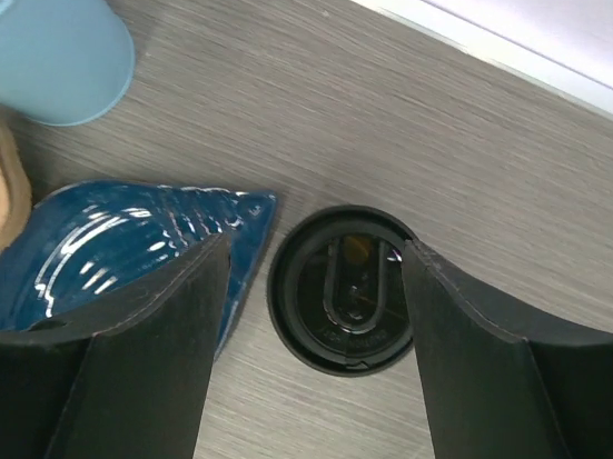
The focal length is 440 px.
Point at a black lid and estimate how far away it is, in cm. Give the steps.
Position in the image: (336, 290)
Edges: (338, 373), (341, 207)
Span in the image = sqrt((341 - 338)^2 + (373 - 207)^2) = 166 px
Actual span: about 8.5 cm
Distance = focal length * actual span / span in the image = 440 * 8.5 / 166 = 22.5 cm
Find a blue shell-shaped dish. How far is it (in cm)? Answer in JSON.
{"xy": [99, 235], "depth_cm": 30.1}
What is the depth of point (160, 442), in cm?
8.9
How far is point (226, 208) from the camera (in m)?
0.306
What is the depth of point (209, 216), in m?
0.308
